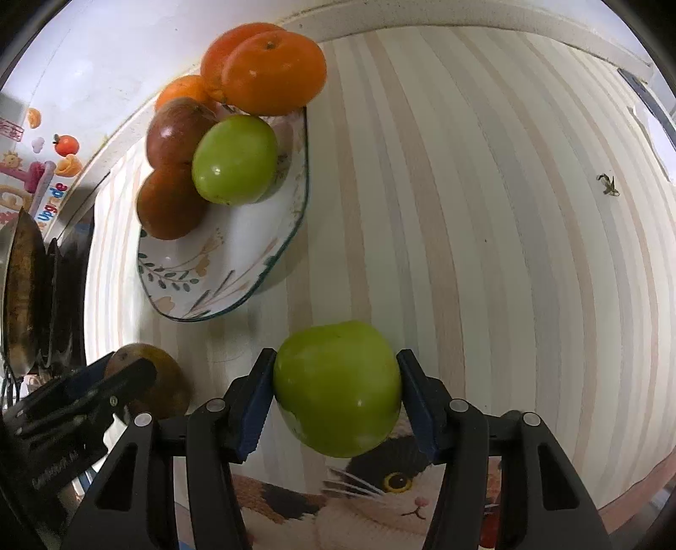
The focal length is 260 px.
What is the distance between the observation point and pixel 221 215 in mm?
169

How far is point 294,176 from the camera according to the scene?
140 mm

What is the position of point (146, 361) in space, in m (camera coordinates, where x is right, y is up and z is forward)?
(-0.111, -0.043, 0.118)

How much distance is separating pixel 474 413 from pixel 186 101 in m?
0.243

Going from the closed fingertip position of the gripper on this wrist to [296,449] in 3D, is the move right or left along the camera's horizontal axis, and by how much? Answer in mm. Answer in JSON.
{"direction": "left", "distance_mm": 26}

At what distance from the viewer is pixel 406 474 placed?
118mm

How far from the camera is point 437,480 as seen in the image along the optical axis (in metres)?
0.112

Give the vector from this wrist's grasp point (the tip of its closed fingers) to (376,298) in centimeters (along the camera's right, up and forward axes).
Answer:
(2.0, 3.1, 0.9)

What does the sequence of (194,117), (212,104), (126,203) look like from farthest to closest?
(126,203)
(212,104)
(194,117)

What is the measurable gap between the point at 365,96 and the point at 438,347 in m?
0.183

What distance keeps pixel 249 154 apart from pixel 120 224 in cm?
25.4

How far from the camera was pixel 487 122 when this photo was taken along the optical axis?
13.1 cm

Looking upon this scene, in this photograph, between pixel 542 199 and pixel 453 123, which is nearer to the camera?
pixel 542 199

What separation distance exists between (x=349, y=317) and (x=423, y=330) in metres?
0.041

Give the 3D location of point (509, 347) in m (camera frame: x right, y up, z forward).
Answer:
(0.092, -0.032, 0.114)

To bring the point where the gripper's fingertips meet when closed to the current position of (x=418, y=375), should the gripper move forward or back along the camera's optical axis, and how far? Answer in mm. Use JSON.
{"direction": "back", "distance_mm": 39}

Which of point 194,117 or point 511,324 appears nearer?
point 511,324

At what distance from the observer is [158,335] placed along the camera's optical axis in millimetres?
185

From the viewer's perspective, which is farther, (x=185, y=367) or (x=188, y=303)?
(x=185, y=367)

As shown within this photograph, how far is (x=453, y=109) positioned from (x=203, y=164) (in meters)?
0.167

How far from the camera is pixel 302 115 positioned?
13.7cm

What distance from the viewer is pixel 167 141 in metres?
0.135

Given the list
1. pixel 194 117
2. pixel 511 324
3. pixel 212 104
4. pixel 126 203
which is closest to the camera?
pixel 511 324

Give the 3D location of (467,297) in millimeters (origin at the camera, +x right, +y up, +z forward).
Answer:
(69, -5, 125)

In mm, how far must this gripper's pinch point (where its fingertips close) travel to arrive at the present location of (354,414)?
46

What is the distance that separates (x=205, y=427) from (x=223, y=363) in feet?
0.349

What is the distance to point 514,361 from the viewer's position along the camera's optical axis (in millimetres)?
112
